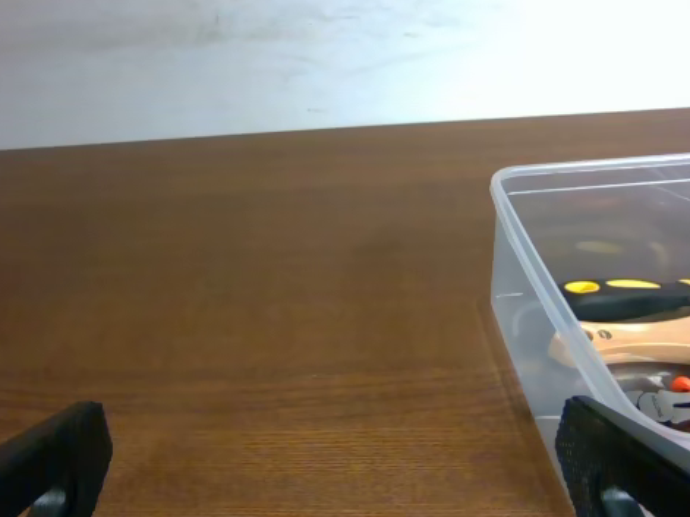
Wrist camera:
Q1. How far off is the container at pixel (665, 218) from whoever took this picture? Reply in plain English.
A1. It's 323 millimeters away.

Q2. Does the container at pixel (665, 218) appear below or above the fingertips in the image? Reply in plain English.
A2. In the image, the container at pixel (665, 218) is above the fingertips.

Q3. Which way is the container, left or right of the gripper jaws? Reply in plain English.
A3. Should be right.

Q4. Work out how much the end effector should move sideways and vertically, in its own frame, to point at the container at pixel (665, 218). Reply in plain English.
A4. Go 225 millimeters right and 47 millimeters down.

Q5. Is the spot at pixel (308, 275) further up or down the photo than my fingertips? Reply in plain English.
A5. In the photo, the spot at pixel (308, 275) appears further up.

